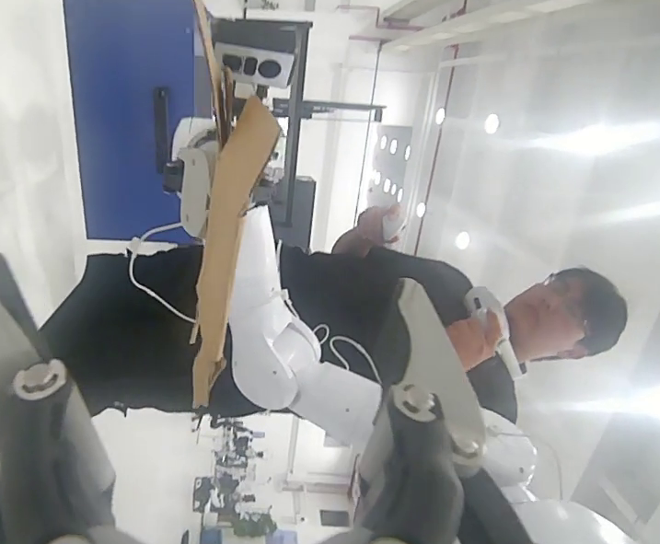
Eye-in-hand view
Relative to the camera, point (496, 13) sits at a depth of 6.098 meters.
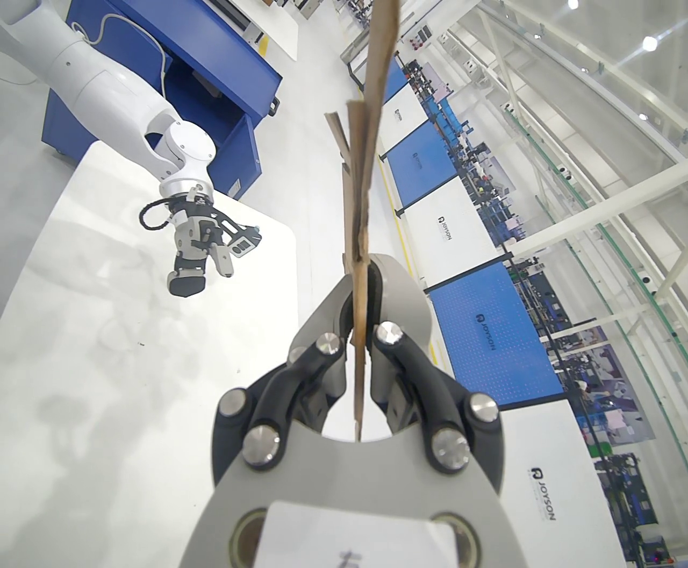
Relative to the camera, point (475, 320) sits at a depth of 2.983 meters.
